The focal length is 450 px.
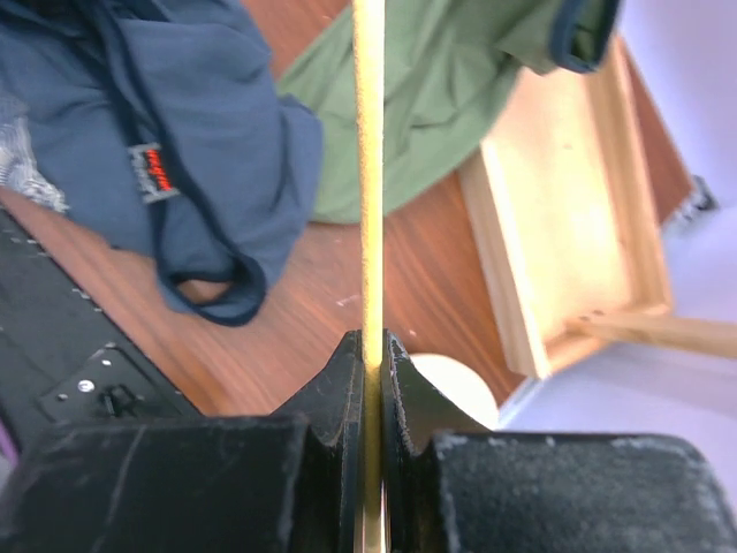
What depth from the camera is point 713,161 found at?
67.4 cm

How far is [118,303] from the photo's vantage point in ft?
1.274

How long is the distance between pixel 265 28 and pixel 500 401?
47.8 cm

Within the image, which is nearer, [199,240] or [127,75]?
[127,75]

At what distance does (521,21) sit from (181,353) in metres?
0.412

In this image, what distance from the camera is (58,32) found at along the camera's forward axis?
0.310m

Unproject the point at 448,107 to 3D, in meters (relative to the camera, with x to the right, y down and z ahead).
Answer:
(0.070, -0.173, 0.445)

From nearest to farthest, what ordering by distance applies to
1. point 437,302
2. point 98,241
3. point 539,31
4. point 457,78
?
point 539,31 → point 98,241 → point 457,78 → point 437,302

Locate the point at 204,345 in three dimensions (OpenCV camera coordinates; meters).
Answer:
(-0.160, 0.057, 0.416)

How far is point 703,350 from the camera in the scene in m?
0.418

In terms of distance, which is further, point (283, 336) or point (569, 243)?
point (569, 243)

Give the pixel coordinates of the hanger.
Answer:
(369, 173)

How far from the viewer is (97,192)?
335mm

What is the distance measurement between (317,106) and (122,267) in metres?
0.225

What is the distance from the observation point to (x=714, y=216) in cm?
71.2

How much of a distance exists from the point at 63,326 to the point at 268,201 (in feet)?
0.652

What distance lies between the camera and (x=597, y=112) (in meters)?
0.579

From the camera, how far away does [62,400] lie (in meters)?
0.363
